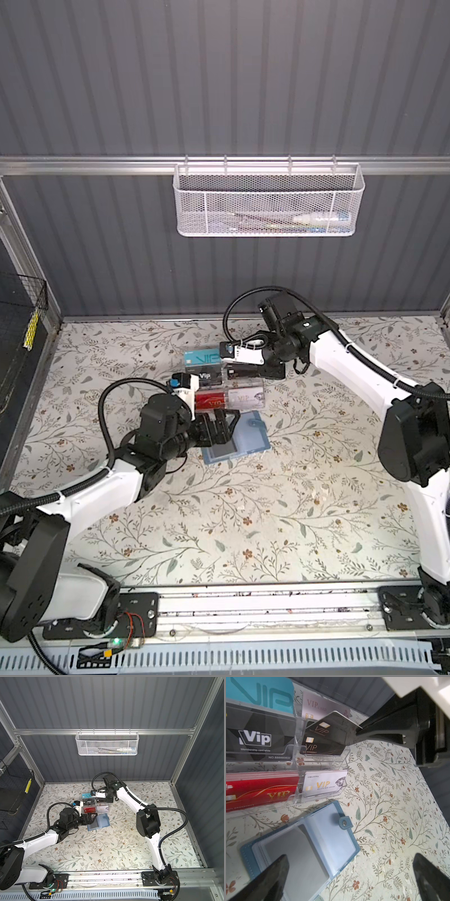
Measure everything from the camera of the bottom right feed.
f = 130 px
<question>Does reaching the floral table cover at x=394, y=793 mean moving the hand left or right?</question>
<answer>right</answer>
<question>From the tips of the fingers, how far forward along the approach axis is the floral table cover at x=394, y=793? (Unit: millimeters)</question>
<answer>300 millimeters</answer>
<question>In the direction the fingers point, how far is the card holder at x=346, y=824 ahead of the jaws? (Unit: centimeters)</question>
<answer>11.7 centimeters</answer>
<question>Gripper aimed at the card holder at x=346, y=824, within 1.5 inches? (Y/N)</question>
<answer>N</answer>
